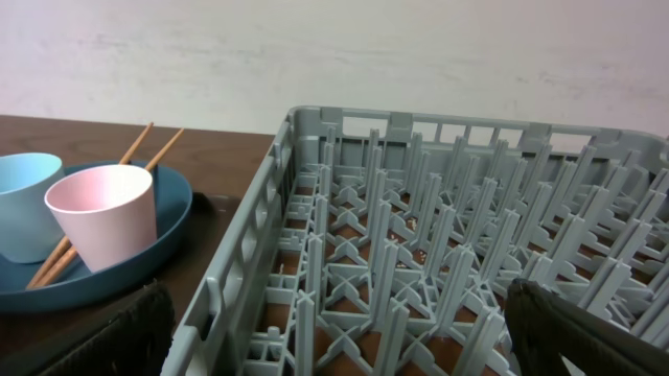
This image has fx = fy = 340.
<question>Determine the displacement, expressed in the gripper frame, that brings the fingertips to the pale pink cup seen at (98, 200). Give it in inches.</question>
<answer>Left 8.3 in; down 2.6 in; forward 7.7 in.</answer>
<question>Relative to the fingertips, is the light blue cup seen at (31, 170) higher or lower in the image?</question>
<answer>Higher.</answer>
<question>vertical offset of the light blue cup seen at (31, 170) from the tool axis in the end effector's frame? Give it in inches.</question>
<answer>Down 1.8 in.</answer>
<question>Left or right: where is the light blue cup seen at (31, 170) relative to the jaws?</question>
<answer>Left.</answer>
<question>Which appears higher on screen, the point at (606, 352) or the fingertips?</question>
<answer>The fingertips.</answer>
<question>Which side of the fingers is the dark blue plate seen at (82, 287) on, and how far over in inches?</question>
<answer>Left 7.3 in.</answer>
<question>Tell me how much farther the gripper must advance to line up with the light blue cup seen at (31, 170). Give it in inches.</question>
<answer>8.5 in.</answer>
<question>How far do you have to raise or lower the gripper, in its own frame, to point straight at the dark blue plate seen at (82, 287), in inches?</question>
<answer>Down 4.0 in.</answer>
